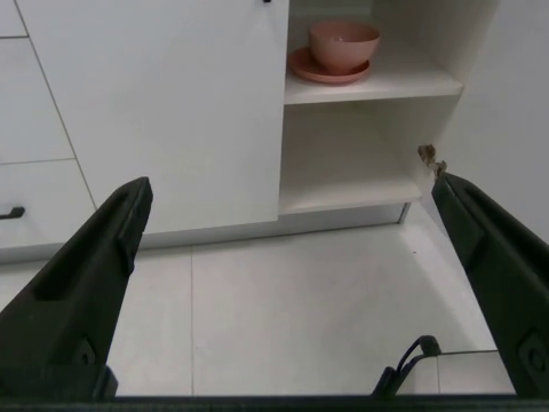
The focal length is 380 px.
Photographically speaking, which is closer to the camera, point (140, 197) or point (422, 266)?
point (140, 197)

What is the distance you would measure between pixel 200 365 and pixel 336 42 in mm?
665

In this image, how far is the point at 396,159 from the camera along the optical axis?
99.9 centimetres

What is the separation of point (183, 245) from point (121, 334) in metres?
0.254

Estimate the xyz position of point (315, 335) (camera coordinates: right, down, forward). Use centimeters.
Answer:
(8.3, 26.7, 76.4)

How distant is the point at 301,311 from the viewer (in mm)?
806

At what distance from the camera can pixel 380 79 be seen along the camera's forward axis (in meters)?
0.757

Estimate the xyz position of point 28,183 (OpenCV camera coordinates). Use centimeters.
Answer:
(-46.1, -4.2, 68.8)

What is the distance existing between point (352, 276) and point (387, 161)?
32.6cm

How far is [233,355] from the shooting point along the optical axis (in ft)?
2.384

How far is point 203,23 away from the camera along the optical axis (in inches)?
22.72

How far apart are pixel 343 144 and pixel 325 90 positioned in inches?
13.09

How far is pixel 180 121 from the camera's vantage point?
66.9cm

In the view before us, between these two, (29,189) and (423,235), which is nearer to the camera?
(29,189)

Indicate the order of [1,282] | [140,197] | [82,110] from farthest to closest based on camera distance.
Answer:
[1,282], [82,110], [140,197]

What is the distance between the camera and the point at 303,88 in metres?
0.722

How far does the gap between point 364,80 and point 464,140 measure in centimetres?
23.8

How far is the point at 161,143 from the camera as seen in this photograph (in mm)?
687

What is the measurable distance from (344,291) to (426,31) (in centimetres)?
60.9

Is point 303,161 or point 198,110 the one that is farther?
point 303,161

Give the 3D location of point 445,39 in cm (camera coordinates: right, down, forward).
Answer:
(35.3, -34.4, 77.7)

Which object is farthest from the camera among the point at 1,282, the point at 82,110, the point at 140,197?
the point at 1,282

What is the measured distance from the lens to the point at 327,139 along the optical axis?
1049mm
